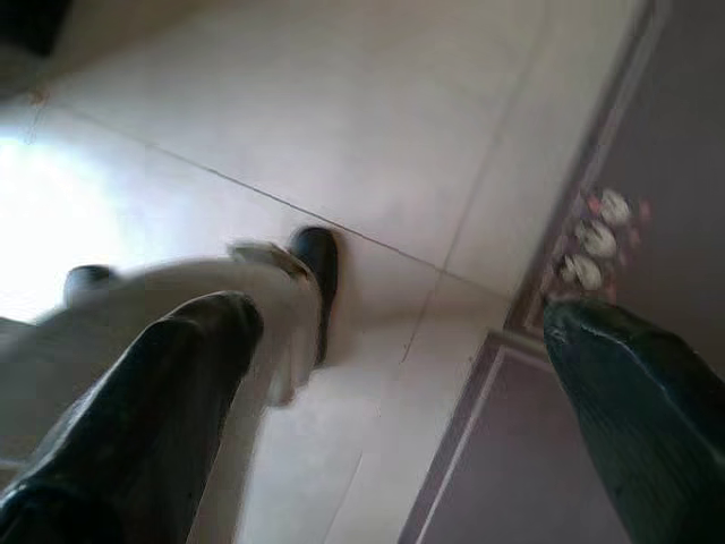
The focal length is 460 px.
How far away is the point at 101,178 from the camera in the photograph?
0.625 metres

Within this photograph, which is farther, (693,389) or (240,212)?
(240,212)

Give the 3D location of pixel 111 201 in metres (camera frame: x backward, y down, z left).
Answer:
(-0.627, -0.092, 0.344)

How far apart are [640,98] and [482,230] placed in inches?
11.07

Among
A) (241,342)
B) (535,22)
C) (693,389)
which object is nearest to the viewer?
(693,389)

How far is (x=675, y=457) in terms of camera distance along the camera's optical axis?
62 millimetres

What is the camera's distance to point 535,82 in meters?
0.618

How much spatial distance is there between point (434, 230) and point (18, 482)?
59.6 centimetres

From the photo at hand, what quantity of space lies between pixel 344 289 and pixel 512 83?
1.182ft

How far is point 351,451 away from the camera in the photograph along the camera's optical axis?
25.88 inches

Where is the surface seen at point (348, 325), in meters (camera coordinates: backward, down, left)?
(-0.637, 0.080, 0.020)

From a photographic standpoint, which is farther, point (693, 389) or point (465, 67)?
point (465, 67)

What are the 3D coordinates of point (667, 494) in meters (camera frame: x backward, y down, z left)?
(-0.065, 0.032, -0.043)

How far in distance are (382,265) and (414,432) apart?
24.3cm

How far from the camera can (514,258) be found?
635 mm

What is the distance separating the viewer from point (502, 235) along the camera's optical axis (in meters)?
0.633

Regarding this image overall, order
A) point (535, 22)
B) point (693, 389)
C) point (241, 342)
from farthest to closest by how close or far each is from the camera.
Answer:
point (535, 22)
point (241, 342)
point (693, 389)

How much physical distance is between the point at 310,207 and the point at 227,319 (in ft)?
1.793

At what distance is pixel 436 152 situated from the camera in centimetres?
62.2

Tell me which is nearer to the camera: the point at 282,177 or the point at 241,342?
the point at 241,342

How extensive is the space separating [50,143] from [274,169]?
0.308 meters

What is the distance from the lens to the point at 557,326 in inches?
3.71

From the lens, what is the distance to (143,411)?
0.062 metres
